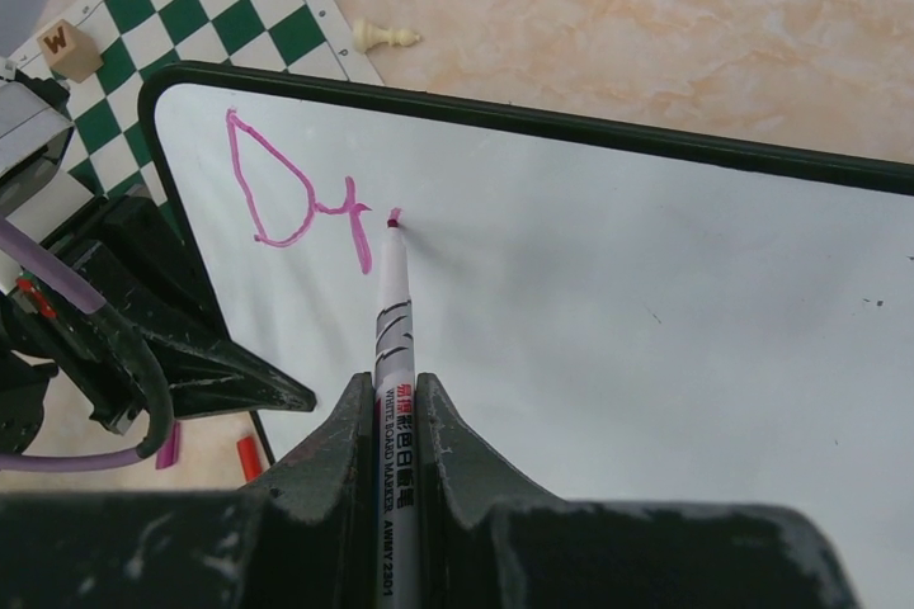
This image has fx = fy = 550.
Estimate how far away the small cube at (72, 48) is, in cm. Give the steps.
Physical size ≈ 4.1 cm
Opposite edges: (49, 67), (88, 36)
Size in the image = √((88 − 49)² + (67 − 36)²) = 50 px
Distance from the camera = focal length × physical size / size in the image = 550 × 4.1 / 50 = 45.1 cm
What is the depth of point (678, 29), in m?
0.358
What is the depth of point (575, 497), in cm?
26.8
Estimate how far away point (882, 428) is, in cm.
17.7
